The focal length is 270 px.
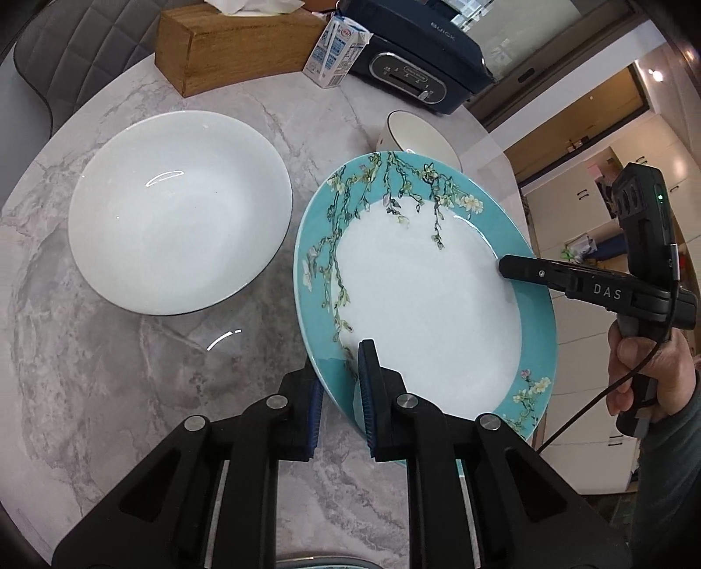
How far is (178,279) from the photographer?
6.57 inches

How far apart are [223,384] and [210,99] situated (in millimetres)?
290

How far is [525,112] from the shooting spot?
3.624 feet

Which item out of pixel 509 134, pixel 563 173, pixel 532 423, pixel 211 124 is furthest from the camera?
pixel 563 173

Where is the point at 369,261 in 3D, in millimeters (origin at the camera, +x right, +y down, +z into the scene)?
(15, -12, 163)

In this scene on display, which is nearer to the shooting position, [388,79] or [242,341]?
[242,341]

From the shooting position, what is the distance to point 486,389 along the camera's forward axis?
0.157m

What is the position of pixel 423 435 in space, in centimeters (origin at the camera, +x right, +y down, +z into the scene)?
(2.1, 4.0, 6.1)

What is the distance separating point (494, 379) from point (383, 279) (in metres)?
0.110

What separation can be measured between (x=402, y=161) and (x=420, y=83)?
284 mm

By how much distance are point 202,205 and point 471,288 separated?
21.9 cm

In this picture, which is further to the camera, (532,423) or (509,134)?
(509,134)

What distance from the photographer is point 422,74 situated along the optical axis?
311 millimetres

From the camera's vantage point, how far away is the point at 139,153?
0.536 ft

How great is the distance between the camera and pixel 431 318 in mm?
167

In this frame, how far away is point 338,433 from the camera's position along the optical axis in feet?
0.678

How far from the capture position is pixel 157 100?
0.193m

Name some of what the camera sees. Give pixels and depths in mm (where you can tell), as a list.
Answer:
- brown-rimmed bowl (416, 131)
- dark blue appliance (421, 53)
- milk carton (335, 53): 240 mm
- teal-rimmed plate (421, 298): 169 mm
- wide white deep plate (180, 210): 181 mm
- wooden tissue box (232, 44)
